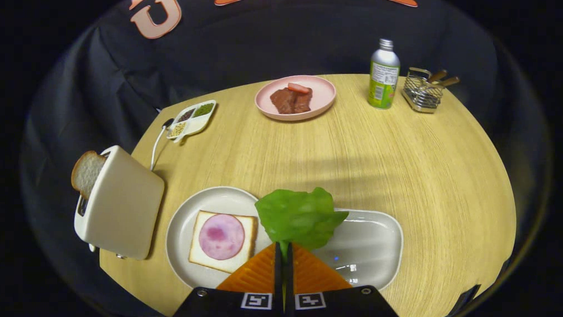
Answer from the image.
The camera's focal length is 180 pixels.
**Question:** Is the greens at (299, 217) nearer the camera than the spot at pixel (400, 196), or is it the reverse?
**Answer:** the greens at (299, 217)

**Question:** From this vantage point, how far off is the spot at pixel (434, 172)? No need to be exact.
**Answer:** Estimated at 24 centimetres.

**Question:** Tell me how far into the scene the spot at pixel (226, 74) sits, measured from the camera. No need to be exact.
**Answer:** The camera is 64 centimetres from the spot at pixel (226, 74).

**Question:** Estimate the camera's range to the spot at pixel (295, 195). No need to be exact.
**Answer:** About 17 centimetres from the camera.

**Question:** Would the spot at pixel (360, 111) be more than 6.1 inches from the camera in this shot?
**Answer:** yes

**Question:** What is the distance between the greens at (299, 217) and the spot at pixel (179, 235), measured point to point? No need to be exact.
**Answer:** approx 24 centimetres

